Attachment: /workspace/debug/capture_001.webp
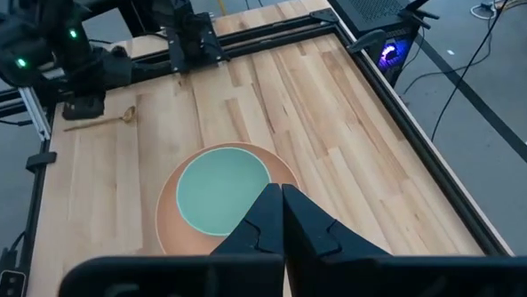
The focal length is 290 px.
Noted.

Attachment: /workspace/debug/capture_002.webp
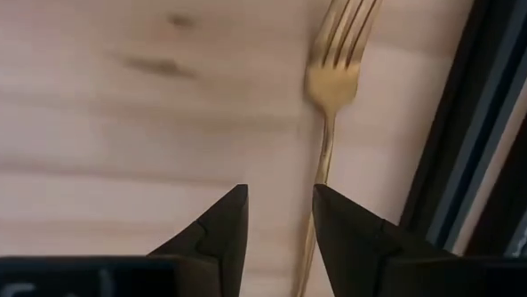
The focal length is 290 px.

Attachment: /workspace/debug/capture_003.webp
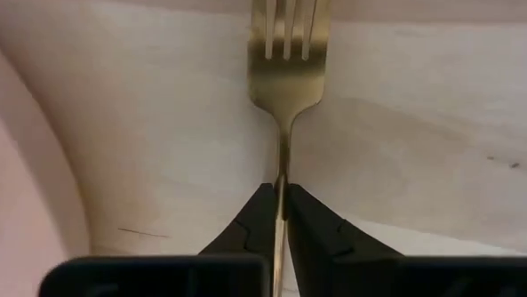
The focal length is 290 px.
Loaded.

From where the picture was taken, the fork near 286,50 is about 9.2 cm away.
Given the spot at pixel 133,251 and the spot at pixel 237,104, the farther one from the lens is the spot at pixel 133,251.
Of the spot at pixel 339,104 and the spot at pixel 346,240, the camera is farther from the spot at pixel 339,104.
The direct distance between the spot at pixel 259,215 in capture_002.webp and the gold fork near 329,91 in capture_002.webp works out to 7.3 cm.
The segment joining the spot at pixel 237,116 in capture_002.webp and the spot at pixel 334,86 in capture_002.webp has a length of 4.8 cm.
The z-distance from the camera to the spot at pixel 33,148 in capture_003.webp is 9.3 cm.
